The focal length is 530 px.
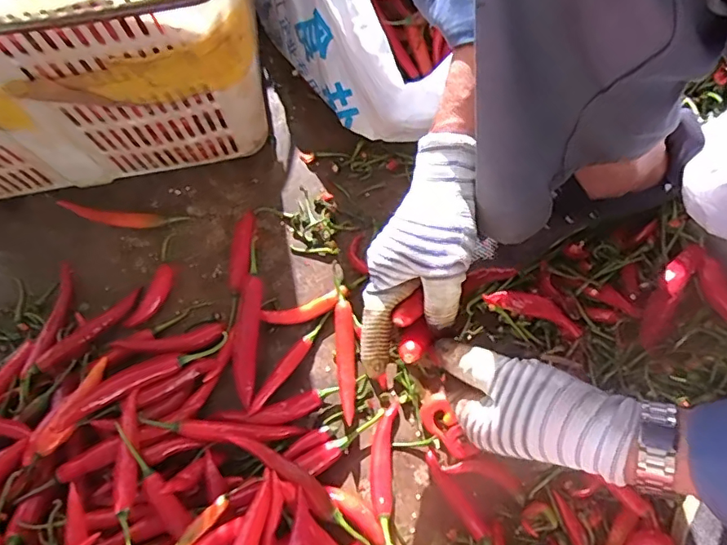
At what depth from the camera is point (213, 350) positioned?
0.513 metres

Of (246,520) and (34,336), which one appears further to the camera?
(34,336)

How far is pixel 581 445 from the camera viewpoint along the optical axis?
0.319 metres

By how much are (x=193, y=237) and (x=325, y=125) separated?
0.201 metres

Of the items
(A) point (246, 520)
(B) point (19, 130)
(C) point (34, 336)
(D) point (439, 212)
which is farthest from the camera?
(C) point (34, 336)

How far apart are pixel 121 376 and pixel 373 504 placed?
0.253 metres

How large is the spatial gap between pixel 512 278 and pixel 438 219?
0.176 m

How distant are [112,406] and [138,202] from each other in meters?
0.234

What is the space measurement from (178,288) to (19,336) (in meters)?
0.167

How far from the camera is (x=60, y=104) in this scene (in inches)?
17.37

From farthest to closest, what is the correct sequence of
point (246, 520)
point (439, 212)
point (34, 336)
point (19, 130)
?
point (34, 336), point (19, 130), point (246, 520), point (439, 212)

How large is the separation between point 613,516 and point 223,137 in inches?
20.37

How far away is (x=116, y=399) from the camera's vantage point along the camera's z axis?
18.58 inches

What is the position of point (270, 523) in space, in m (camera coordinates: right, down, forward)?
(-0.075, 0.203, 0.427)

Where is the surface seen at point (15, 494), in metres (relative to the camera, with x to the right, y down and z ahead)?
(-0.290, 0.185, 0.440)

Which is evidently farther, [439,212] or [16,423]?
[16,423]

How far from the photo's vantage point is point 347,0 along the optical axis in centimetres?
48.4

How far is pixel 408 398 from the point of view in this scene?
1.690 ft

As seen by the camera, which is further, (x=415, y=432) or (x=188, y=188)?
(x=188, y=188)

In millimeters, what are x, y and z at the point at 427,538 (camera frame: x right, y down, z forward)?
(57, 237, 469)

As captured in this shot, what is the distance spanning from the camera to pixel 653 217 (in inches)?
19.25

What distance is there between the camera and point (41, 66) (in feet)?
1.309

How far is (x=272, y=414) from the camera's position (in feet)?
1.641
